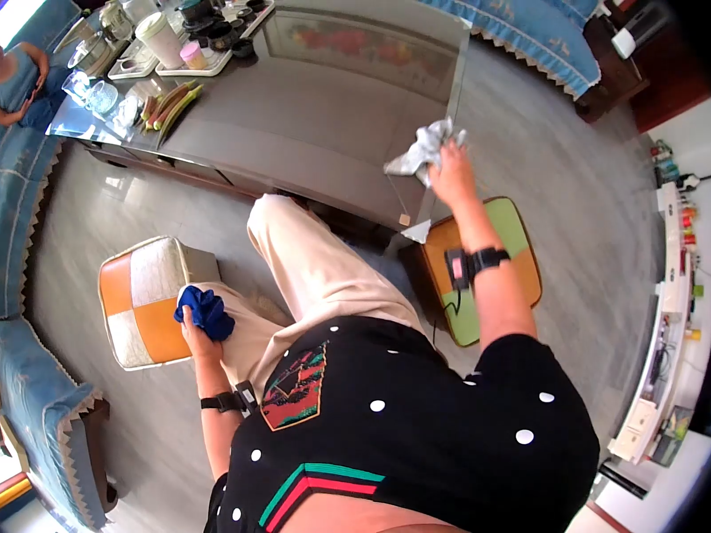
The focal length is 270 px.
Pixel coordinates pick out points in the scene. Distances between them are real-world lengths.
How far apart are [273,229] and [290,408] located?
0.36 m

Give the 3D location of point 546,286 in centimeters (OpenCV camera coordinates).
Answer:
(93.3, 9.4, 109.5)

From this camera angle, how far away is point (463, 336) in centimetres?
66.4

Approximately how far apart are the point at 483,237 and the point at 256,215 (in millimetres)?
430

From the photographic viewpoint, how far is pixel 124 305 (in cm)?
54.9

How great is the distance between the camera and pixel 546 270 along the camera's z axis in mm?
1099

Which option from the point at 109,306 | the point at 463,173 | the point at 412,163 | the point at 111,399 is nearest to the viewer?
the point at 463,173

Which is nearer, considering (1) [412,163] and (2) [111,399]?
(1) [412,163]

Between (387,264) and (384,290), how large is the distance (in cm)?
48.1

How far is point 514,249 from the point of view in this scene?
0.64 m

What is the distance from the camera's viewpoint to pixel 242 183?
66.2 cm

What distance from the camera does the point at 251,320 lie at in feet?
1.86

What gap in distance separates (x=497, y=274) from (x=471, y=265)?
50mm

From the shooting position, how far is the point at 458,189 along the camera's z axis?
0.44m

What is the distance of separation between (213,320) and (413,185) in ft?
1.52

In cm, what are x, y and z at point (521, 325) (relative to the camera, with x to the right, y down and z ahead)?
(23.9, 8.3, 33.4)

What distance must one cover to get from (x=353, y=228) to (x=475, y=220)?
430mm

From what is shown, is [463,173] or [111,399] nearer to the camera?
[463,173]

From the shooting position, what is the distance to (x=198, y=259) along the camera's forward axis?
92.9 cm

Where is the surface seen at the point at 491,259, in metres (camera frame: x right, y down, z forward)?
(0.216, -0.012, 0.396)

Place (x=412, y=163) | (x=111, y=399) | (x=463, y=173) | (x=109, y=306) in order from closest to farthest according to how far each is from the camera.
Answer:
(x=463, y=173) → (x=412, y=163) → (x=109, y=306) → (x=111, y=399)

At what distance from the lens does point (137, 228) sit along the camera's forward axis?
3.031 ft
